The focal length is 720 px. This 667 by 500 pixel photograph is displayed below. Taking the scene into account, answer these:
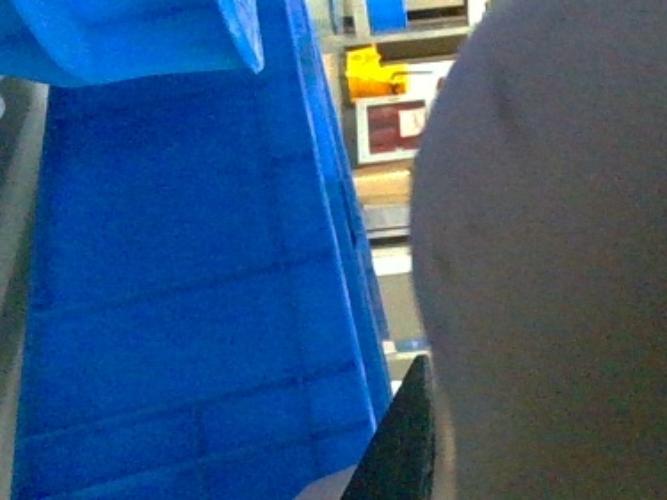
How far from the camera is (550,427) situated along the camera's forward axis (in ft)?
0.189

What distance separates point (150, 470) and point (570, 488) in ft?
0.916

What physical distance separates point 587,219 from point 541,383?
0.047 ft

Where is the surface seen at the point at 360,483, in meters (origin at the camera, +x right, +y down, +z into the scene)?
(0.003, 0.025, 0.078)

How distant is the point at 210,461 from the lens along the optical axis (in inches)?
12.34

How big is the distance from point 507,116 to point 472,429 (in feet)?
0.093

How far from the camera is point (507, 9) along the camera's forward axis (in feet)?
0.197

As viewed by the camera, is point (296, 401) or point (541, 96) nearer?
point (541, 96)

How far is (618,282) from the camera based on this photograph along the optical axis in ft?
0.172

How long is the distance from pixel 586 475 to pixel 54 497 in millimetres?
289

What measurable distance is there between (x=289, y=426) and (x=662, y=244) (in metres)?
0.287

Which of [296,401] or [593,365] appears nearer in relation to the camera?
[593,365]

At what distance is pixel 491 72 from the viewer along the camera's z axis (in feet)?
0.193

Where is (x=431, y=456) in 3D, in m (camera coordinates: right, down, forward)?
(0.011, 0.022, 0.078)

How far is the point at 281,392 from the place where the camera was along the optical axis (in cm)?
33.2

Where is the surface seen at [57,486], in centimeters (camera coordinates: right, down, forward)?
(-10.8, 9.4, 30.6)

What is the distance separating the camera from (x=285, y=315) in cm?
35.5

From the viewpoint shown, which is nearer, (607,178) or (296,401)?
(607,178)

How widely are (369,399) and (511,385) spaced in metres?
0.274

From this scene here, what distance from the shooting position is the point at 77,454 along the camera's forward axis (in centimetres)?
31.5

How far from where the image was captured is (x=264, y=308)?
1.175ft
